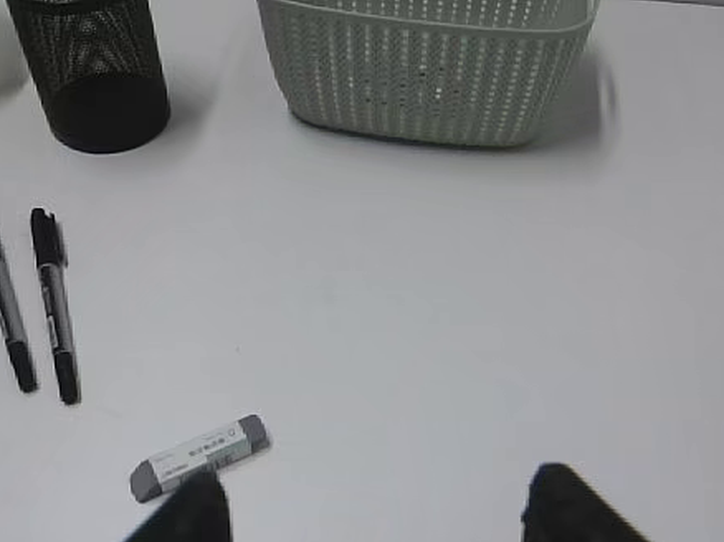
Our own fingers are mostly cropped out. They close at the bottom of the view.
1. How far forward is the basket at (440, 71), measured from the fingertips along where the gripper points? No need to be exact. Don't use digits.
Forty centimetres
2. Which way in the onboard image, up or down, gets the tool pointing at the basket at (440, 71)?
Up
